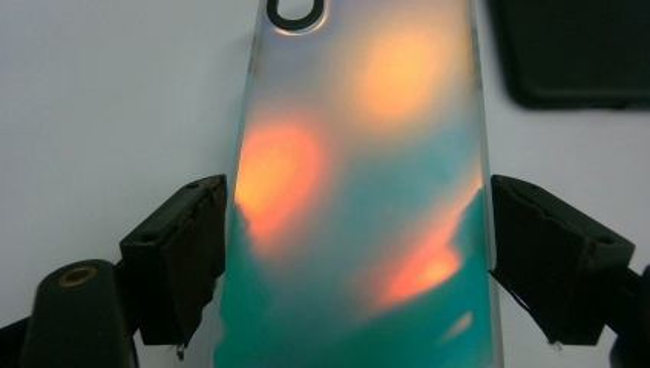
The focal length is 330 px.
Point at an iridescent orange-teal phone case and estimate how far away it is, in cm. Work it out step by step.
Pixel: (361, 115)
Opposite edges: (235, 184), (488, 184)
Size in the image = 488 - 235 = 253 px
Real size ≈ 6.3 cm
Depth = focal length * real size / size in the image = 330 * 6.3 / 253 = 8.2 cm
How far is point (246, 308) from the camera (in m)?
0.077
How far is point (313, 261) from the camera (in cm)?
7.9
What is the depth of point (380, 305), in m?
0.077
